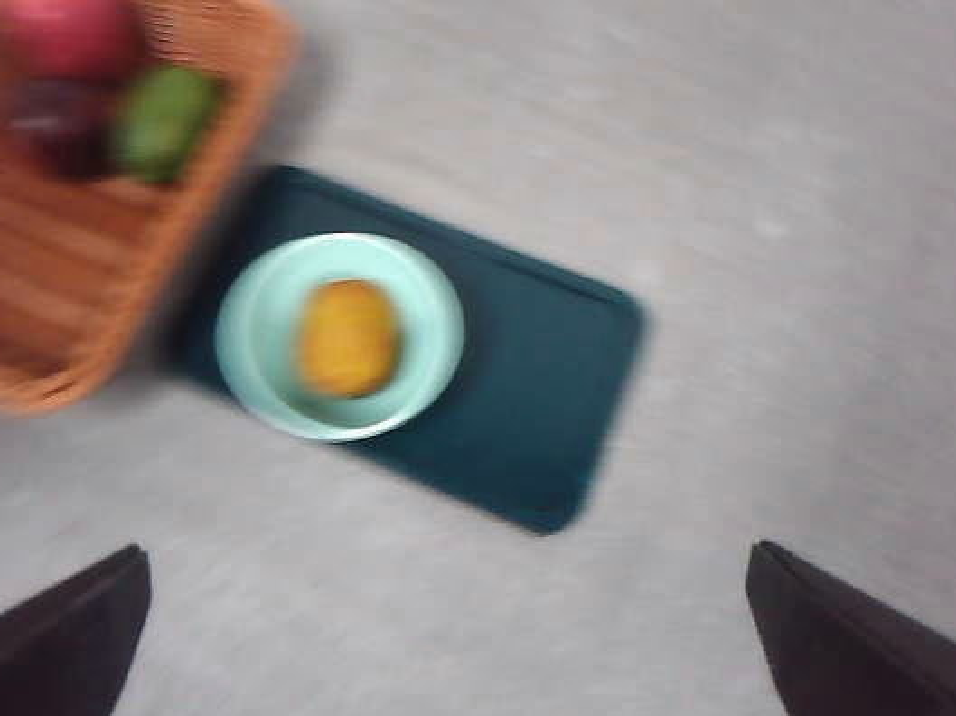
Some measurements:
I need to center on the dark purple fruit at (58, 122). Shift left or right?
left
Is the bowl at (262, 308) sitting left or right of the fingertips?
left
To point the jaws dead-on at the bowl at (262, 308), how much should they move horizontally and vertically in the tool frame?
10.5 cm to the left; 6.0 cm down
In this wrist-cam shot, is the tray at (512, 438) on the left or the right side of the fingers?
right
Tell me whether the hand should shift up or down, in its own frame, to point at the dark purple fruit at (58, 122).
up
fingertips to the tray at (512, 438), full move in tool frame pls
3.7 cm to the right; 13.6 cm down; 32.7 cm forward
